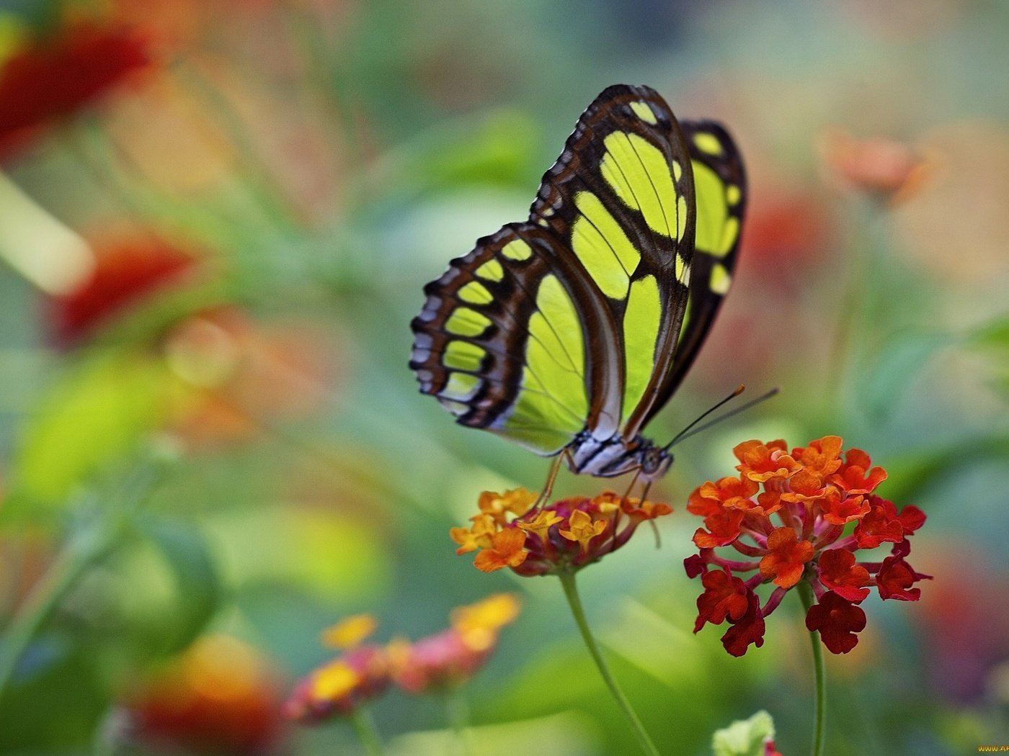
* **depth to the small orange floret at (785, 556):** 20.9 centimetres
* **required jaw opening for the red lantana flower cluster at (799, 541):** 2.9 centimetres
